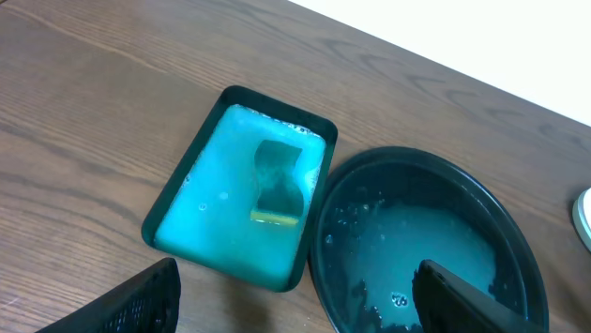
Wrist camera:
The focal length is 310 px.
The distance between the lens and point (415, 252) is 43.9 cm.
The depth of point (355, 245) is 42.2 cm.
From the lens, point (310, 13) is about 69.3 cm away.
